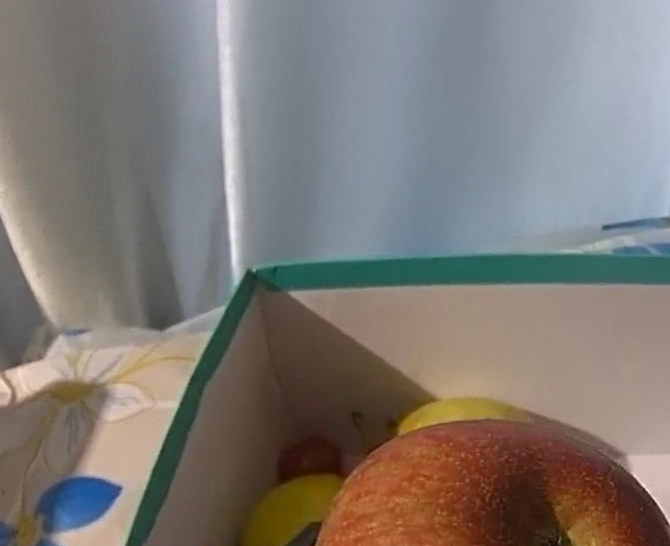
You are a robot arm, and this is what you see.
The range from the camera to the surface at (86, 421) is 40 cm.
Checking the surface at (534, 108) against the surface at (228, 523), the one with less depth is the surface at (228, 523).
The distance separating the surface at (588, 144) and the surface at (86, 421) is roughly 35 cm.
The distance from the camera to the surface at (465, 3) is 40 cm.
